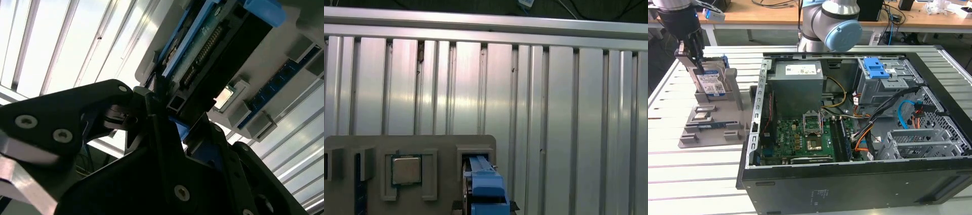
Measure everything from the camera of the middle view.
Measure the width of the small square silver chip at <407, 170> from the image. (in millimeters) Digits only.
32

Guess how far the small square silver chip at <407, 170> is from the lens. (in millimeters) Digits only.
257

